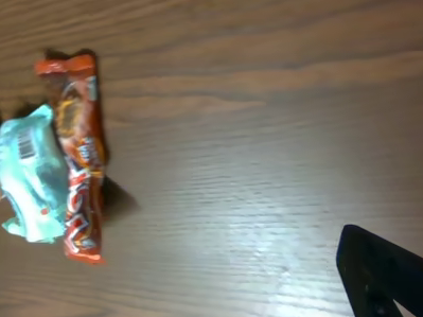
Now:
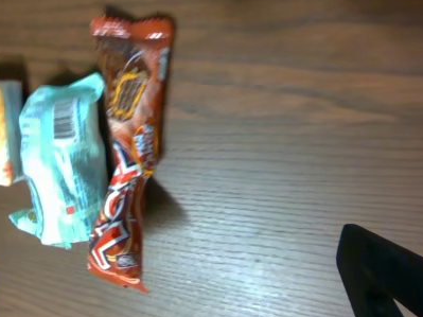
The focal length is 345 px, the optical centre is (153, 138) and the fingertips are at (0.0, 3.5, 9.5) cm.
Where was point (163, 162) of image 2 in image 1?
[111, 163]
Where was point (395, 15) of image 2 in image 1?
[247, 25]
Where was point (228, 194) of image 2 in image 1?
[162, 180]
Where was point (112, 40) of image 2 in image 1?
[52, 76]
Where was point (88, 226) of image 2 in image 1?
[61, 222]
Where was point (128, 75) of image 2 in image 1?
[66, 102]
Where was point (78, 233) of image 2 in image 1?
[55, 229]
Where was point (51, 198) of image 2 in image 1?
[27, 205]
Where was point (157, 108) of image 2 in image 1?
[95, 123]
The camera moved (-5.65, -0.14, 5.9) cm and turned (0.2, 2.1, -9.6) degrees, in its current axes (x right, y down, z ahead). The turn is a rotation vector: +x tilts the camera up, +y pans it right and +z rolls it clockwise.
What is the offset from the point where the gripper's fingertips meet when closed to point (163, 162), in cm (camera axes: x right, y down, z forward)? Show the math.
Same point in image 1: (111, 163)
Lens distortion: small
Corrected for the turn = (111, 163) rotated by (-0.2, -2.1, 9.6) degrees = (94, 156)
Shift in x = 94 - 163 = -69 px
Pixels from centre = 94 - 153 = -59 px
Depth = (focal length * move right - pixels from centre * move ahead) / shift = (345 * (-5.65) - (-59) * 5.9) / (-69) = (-1949.25 - (-348.1)) / (-69) = -1601.15 / (-69) = 23.2 cm
Right of the camera = (x - centre x) * depth / focal length = (163 - 153) * 23.2 / 345 = 0.7 cm
Down from the camera = (y - centre y) * depth / focal length = (162 - 138) * 23.2 / 345 = 1.6 cm
From the fingertips = (right, down, depth) - fingertips = (0.7, 1.6, 23.2) - (0.0, 3.5, 9.5) = (0.7, -1.9, 13.7) cm
Between the fingers? no
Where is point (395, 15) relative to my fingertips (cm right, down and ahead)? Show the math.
Same point in image 1: (247, 25)
Lens distortion: small
Corrected for the turn = (247, 25) rotated by (-0.2, -2.1, 9.6) degrees = (251, 43)
Shift in x = 251 - 395 = -144 px
Pixels from centre = 251 - 153 = 98 px
Depth = (focal length * move right - pixels from centre * move ahead) / shift = (345 * (-5.65) - 98 * 5.9) / (-144) = (-1949.25 - 578.2) / (-144) = -2527.45 / (-144) = 17.6 cm
Right of the camera ~ 12.5 cm
Down from the camera ~ -6.4 cm
From the fingertips = (right, down, depth) - fingertips = (12.5, -6.4, 17.6) - (0.0, 3.5, 9.5) = (12.5, -9.9, 8.1) cm
Between the fingers? no
